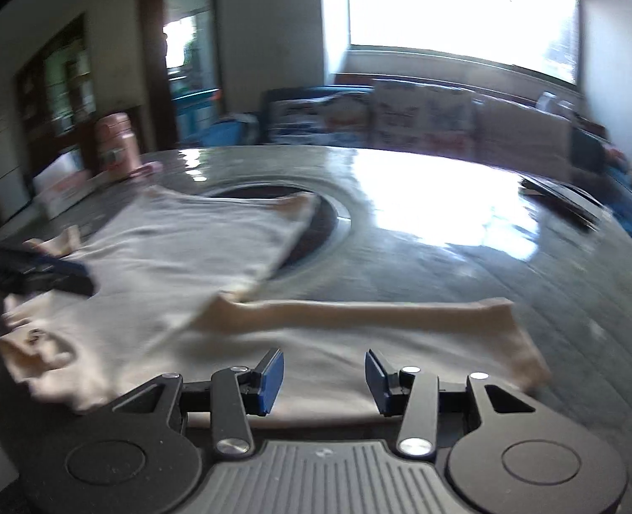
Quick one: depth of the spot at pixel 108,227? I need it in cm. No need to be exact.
39 cm.
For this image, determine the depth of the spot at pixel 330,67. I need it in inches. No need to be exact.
Close to 75 in.
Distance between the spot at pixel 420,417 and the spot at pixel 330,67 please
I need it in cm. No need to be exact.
~230 cm
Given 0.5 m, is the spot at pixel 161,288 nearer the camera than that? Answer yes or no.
yes
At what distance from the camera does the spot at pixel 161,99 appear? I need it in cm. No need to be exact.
237 cm, roughly.
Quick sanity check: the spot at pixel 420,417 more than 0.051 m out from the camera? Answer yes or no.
yes
